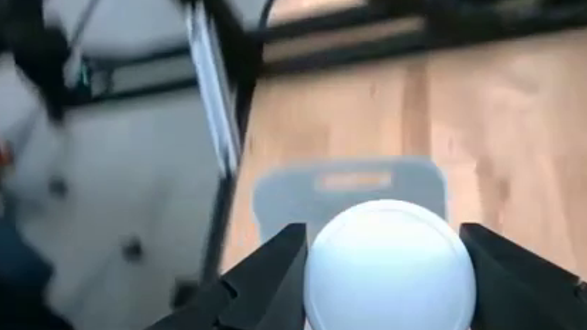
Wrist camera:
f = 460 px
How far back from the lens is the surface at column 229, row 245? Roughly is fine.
about 41 centimetres
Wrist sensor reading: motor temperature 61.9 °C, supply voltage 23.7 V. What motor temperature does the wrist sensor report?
The wrist sensor reports a motor temperature of 61.9 °C.
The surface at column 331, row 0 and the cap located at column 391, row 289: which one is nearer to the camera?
the cap located at column 391, row 289
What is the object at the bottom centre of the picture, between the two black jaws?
It is a round white object that looks like a cap or lid.
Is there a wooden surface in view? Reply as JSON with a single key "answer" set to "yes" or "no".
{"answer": "yes"}
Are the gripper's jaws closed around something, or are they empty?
Closed around something
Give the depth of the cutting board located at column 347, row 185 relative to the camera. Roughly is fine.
about 31 centimetres
